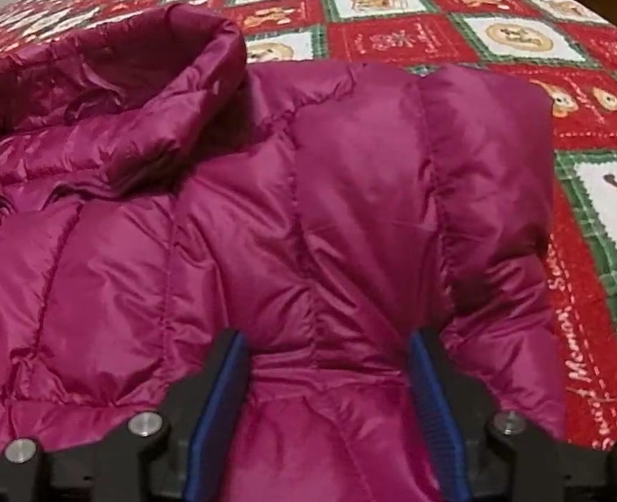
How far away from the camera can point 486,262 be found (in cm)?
10.5

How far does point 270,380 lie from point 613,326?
10.6cm

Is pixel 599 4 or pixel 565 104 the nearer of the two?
pixel 565 104

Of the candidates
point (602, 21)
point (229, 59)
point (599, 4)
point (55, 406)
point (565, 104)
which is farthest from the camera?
point (599, 4)

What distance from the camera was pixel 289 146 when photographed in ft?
0.42

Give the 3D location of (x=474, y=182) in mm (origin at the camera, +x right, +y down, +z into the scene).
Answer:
(44, -18, 109)

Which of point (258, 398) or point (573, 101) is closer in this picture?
point (258, 398)

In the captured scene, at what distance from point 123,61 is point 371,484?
225 millimetres

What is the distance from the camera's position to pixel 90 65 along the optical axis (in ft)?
0.69

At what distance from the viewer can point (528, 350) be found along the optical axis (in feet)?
0.32

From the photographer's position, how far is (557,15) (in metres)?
0.29

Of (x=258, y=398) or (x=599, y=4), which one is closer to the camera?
(x=258, y=398)

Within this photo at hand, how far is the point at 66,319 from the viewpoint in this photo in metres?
0.12

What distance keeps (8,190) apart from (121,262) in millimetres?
131

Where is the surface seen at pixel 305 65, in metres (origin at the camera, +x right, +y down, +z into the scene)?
(-0.002, -0.090, 0.202)

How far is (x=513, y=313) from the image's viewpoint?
10.4 centimetres

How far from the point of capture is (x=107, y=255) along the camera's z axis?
0.423 ft

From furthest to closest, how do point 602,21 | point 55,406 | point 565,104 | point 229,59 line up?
point 602,21, point 565,104, point 229,59, point 55,406

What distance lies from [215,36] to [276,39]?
143 millimetres

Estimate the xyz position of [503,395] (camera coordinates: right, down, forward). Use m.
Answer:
(0.047, 0.036, 0.095)

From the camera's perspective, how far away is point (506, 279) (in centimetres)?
10.4

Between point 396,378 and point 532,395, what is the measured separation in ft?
0.12
